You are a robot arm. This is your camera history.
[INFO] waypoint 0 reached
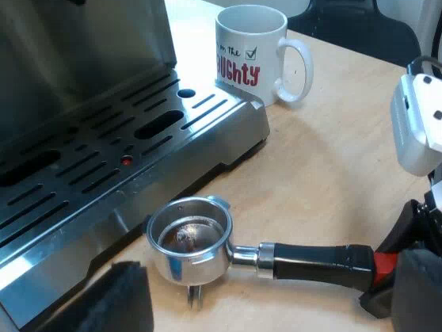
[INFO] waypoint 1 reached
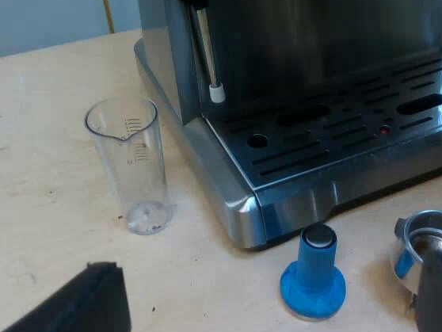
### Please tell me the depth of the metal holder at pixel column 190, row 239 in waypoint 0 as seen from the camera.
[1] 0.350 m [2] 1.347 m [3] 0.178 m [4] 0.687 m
[1]

